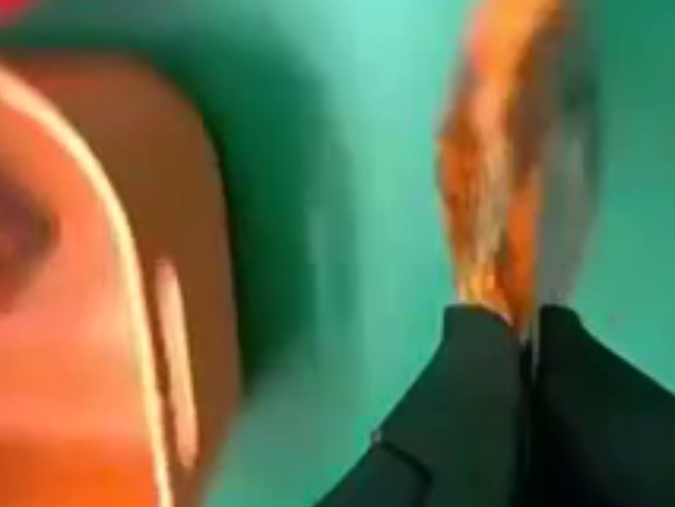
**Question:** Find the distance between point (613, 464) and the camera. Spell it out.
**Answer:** Seven centimetres

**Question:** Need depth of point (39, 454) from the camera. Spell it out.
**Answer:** Thirty-two centimetres

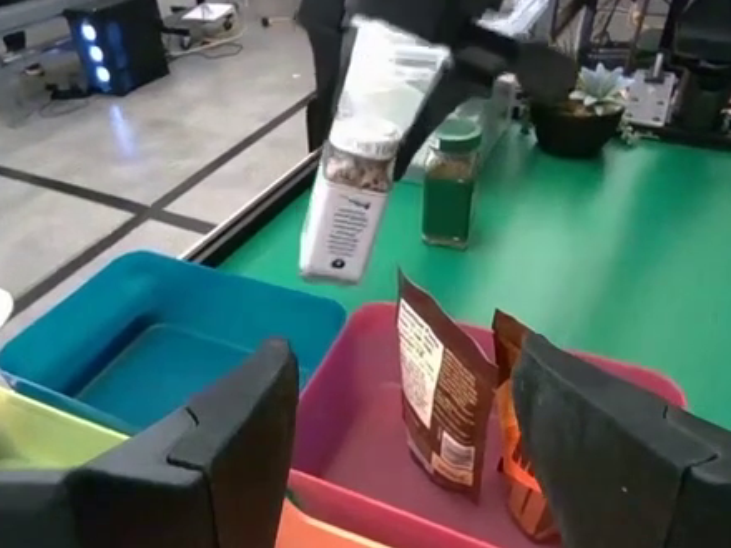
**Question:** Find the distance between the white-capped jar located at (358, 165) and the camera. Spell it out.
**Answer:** Thirty-two centimetres

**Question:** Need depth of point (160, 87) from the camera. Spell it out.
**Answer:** Three hundred twenty-one centimetres

